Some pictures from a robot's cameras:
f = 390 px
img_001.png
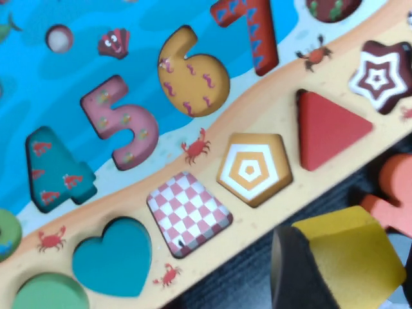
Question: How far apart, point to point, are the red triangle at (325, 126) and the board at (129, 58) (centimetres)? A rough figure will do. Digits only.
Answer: 9

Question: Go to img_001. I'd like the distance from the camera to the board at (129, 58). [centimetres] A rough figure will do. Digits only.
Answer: 18

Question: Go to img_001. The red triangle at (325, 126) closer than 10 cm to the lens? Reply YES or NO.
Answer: NO

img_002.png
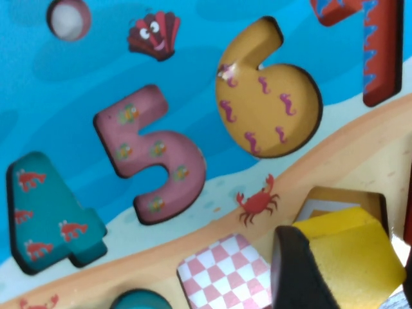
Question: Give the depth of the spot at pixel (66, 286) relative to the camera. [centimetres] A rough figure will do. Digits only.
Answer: 13

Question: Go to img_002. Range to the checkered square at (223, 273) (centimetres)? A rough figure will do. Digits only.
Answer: 13

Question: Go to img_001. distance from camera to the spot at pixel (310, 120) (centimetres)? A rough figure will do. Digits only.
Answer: 18

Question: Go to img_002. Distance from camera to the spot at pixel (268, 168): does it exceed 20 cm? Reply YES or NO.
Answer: NO

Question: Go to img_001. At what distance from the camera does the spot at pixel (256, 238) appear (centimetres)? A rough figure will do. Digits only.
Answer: 19

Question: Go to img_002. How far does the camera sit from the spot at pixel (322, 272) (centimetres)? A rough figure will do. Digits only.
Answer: 11

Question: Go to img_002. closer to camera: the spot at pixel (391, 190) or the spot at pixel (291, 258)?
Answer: spot at pixel (291, 258)

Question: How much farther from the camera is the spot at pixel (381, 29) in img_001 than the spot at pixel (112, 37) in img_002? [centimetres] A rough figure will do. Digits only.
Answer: 7

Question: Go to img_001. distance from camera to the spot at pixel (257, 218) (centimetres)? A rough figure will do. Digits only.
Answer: 19

